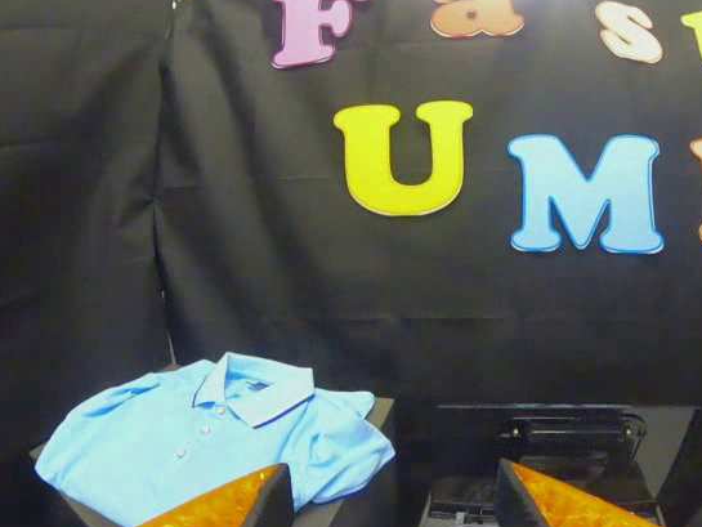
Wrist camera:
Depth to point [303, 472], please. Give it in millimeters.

330 millimeters

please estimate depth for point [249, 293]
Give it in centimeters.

105.9 centimeters

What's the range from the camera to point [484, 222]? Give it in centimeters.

94.7 centimeters

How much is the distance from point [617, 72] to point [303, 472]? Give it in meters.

1.093 meters

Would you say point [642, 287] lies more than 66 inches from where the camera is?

no

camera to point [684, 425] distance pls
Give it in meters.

0.380 meters

